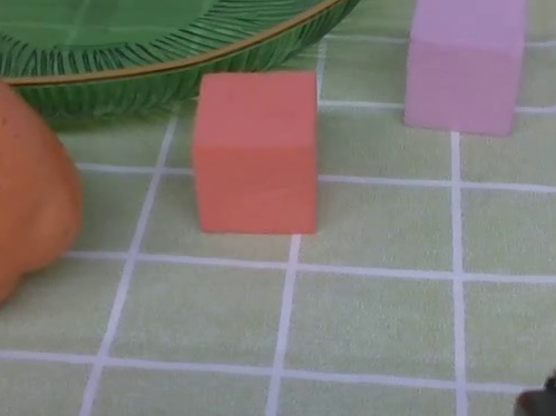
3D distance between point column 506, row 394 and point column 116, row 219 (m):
0.129
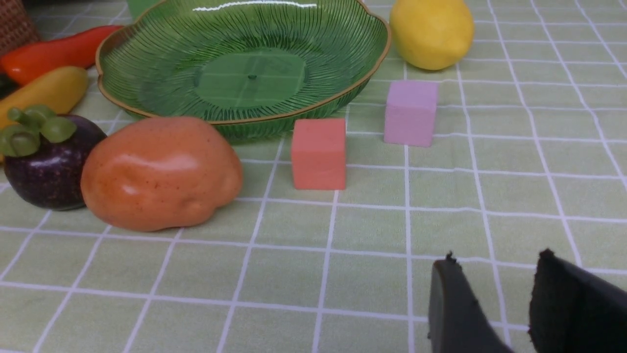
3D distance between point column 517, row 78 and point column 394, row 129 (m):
0.143
